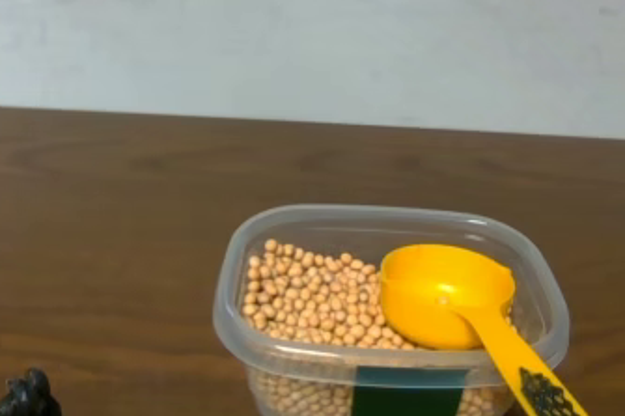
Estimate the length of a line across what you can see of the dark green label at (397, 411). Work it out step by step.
True span: about 4.6 cm
Edges: (351, 410), (456, 413)
Span in the image = sqrt((456 - 351)^2 + (413 - 410)^2) = 105 px
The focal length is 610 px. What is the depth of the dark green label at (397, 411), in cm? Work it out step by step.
Depth = focal length * true span / span in the image = 610 * 4.6 / 105 = 26.7 cm
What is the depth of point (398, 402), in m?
0.260
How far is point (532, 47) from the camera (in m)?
0.603
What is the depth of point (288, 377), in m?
0.244
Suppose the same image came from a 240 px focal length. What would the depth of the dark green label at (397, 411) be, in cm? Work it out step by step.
Depth = focal length * true span / span in the image = 240 * 4.6 / 105 = 10.5 cm
